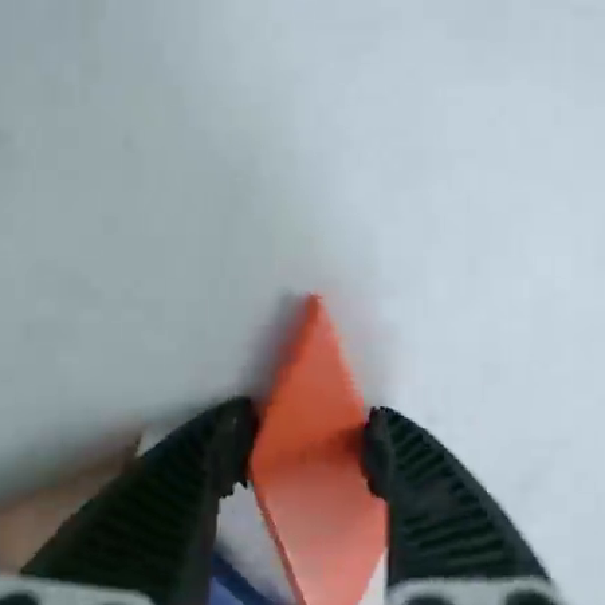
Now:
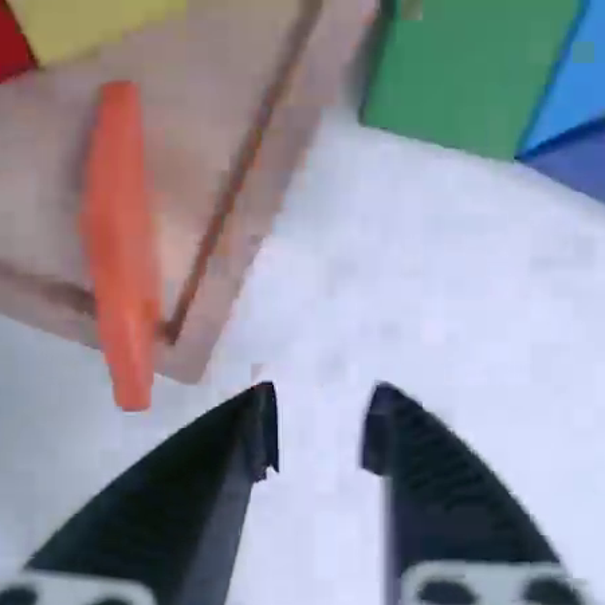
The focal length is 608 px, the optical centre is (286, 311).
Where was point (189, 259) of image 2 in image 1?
out of view
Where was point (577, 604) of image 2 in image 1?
on the gripper
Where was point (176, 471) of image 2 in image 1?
on the gripper
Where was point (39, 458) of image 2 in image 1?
out of view
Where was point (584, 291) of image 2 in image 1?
out of view
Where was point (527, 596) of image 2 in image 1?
on the gripper
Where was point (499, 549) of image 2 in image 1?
on the gripper
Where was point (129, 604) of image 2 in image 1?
on the gripper
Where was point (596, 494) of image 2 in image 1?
out of view
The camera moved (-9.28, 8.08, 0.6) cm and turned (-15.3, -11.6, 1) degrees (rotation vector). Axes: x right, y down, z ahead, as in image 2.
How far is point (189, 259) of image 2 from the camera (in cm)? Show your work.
In image 1: out of view, so can't triangulate
Estimated depth ≈ 16.4 cm
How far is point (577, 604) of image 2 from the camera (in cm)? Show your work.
In image 1: it moves with the camera, so can't triangulate
Estimated depth ≈ 7.4 cm
